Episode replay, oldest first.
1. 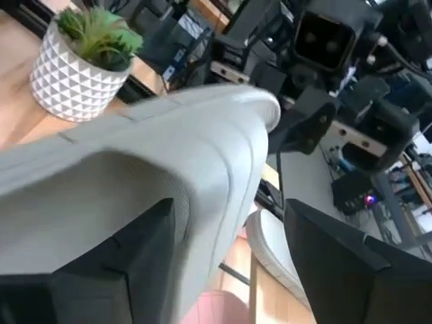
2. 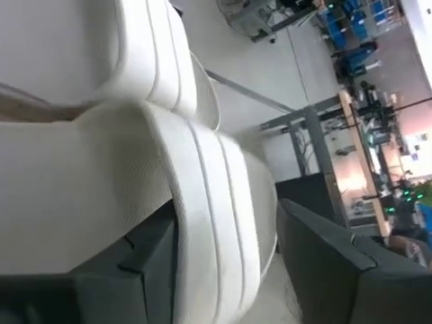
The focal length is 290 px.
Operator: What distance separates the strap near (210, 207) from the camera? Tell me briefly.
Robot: Its depth is about 9.6 cm.
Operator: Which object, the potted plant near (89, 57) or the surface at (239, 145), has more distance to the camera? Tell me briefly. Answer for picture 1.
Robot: The potted plant near (89, 57).
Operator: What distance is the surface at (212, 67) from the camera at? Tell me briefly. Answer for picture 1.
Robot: 28.7 cm from the camera.
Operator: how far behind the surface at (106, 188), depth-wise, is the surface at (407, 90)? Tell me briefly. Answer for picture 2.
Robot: Roughly 439.8 cm.
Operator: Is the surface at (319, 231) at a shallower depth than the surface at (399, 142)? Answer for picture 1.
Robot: Yep
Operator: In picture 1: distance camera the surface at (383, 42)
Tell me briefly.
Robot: Around 25.8 cm.
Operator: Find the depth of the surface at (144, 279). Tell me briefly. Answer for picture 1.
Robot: Its depth is about 6.6 cm.
